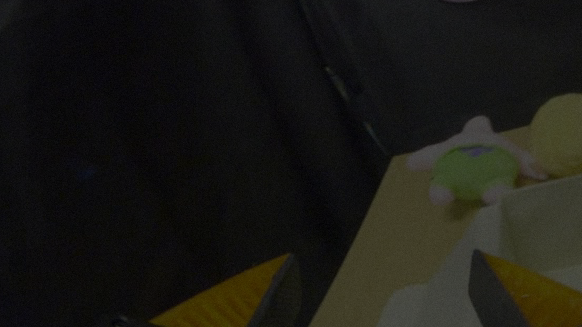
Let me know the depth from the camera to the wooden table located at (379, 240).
Looks like 538 mm.
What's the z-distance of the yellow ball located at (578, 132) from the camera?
It's about 363 mm away.
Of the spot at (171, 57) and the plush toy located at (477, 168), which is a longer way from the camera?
The spot at (171, 57) is more distant.
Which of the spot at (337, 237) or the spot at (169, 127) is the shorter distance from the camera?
The spot at (169, 127), by the look of it.
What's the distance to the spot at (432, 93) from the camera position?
Around 898 mm.
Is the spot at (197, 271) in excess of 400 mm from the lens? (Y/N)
Y
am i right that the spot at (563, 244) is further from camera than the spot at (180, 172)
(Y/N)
N
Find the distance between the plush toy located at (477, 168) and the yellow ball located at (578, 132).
I'd say 168 mm.
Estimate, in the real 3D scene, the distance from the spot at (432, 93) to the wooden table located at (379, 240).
About 581 mm.
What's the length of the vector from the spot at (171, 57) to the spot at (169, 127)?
Looks like 167 mm.
